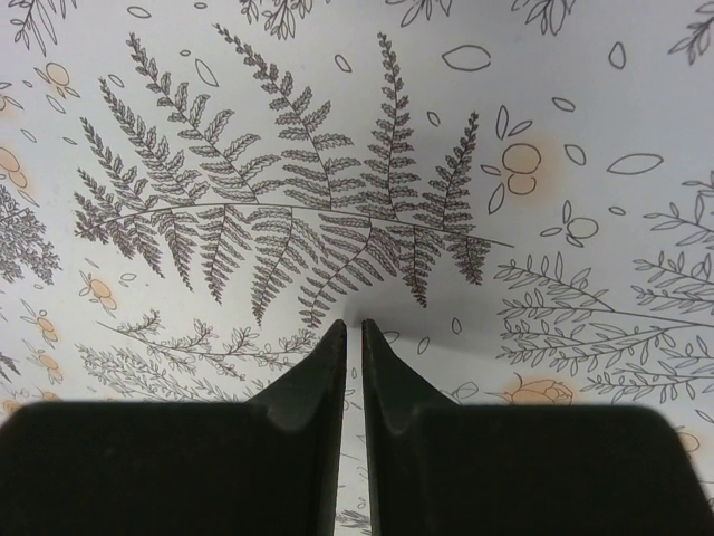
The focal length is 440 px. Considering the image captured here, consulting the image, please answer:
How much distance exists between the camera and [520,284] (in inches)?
4.93

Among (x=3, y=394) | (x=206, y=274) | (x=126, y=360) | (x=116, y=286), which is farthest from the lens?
(x=3, y=394)

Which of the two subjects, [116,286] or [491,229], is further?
[116,286]

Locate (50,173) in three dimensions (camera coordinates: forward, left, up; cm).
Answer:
(16.0, 11.3, 3.6)

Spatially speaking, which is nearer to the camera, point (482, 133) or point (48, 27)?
point (482, 133)

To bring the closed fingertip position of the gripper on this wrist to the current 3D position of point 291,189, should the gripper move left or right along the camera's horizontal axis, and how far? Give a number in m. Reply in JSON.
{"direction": "left", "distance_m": 0.018}

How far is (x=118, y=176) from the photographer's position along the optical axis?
15.0cm

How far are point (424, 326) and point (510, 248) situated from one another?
4.0 centimetres

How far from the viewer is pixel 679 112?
91mm

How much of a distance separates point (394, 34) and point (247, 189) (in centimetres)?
6.3

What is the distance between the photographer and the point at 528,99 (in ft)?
0.323

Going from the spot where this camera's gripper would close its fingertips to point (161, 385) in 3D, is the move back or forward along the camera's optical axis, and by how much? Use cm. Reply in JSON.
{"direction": "forward", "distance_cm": 7.1}

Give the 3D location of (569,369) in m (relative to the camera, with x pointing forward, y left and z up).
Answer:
(0.137, -0.067, -0.030)

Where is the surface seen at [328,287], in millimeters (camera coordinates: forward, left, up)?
(149, 10, -5)

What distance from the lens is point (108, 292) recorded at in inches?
7.46

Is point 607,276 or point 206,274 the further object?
point 206,274

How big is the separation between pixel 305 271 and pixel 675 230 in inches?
4.10

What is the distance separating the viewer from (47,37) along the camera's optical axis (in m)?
0.128

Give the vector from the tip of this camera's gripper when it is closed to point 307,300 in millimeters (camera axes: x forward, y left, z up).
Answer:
(6, 16, 9)

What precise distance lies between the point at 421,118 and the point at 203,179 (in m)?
0.072

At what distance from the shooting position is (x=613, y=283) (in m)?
0.116

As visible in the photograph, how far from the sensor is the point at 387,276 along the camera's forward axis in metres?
0.138

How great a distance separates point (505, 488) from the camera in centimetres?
3.0

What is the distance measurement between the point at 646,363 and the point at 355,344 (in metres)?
0.086

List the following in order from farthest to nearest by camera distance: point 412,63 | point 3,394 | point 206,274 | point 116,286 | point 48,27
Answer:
point 3,394, point 116,286, point 206,274, point 48,27, point 412,63

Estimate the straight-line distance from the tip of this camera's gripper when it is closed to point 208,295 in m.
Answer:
0.061

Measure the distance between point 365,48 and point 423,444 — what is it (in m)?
0.097
